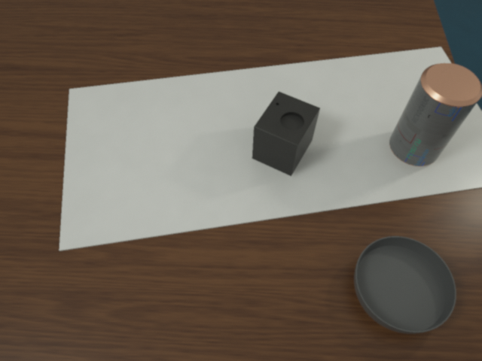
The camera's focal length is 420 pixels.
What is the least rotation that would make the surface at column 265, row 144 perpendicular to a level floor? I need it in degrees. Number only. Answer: 0
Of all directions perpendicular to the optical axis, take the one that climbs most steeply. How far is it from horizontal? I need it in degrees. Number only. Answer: 32
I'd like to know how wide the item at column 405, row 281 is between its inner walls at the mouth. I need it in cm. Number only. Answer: 10.2
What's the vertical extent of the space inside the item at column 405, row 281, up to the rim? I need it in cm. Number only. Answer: 1.8
